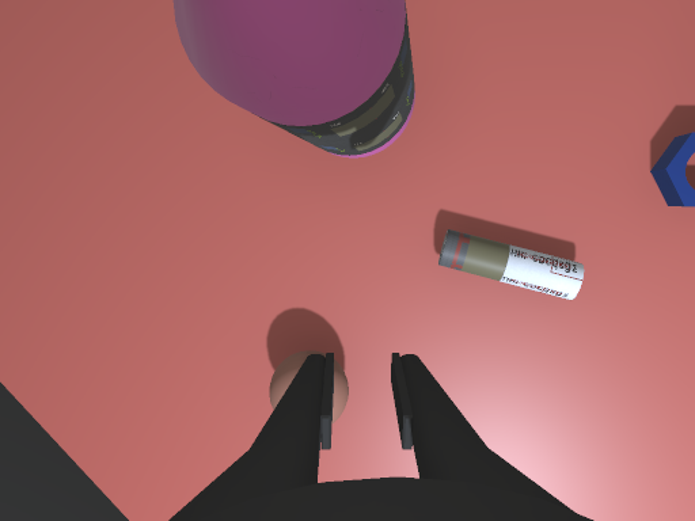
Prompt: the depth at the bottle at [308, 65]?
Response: About 0.124 meters.

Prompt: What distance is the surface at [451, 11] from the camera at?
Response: About 0.256 meters.

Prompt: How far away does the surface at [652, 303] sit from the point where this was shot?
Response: About 0.256 meters.

